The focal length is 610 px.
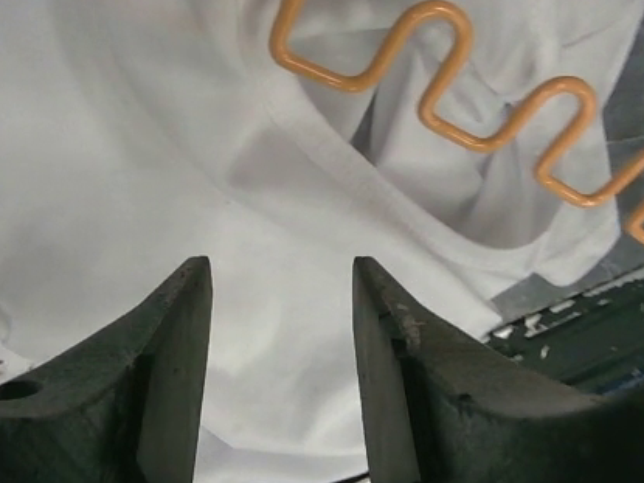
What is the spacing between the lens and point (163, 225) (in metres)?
0.219

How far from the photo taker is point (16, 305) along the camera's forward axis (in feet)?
0.696

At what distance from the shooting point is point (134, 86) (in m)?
0.196

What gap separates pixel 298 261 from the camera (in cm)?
23.4

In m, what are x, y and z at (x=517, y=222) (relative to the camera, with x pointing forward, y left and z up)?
(0.250, -0.079, 0.008)

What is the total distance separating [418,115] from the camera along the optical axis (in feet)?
0.749

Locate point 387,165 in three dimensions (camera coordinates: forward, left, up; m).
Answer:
(0.233, -0.025, 0.029)

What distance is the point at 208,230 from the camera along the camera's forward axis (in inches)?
8.72

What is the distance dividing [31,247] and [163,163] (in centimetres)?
5.5

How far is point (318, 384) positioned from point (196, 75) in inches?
5.01

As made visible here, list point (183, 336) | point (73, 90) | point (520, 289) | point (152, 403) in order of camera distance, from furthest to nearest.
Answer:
point (520, 289), point (73, 90), point (183, 336), point (152, 403)

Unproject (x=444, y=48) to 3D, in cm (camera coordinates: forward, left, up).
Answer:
(21.3, -4.4, 6.9)

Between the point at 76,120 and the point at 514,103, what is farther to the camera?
the point at 514,103

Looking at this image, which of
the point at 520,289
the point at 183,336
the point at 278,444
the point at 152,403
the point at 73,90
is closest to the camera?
the point at 152,403

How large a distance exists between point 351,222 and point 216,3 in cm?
9.1

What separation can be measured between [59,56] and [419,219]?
140 mm

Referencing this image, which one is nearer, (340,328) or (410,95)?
(410,95)

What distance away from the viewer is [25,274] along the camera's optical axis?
0.689ft

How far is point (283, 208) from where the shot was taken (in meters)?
0.217

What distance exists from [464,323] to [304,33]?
0.128 m

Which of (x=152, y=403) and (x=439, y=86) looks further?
(x=439, y=86)

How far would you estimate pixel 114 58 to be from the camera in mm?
192

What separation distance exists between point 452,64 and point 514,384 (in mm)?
160
